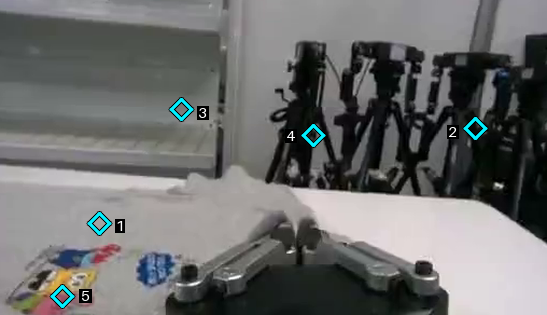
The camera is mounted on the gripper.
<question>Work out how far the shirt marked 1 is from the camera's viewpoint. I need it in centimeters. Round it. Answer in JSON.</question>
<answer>{"result_cm": 43}</answer>
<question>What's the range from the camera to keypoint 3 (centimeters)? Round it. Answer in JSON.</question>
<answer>{"result_cm": 133}</answer>
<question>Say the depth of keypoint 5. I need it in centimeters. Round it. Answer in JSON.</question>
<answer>{"result_cm": 30}</answer>
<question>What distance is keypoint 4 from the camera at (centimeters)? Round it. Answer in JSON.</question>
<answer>{"result_cm": 102}</answer>
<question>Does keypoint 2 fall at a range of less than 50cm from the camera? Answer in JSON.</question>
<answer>{"result": false}</answer>
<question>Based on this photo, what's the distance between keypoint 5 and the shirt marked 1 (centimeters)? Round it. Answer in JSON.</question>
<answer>{"result_cm": 13}</answer>
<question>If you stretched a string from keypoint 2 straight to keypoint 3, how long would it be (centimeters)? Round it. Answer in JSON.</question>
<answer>{"result_cm": 103}</answer>
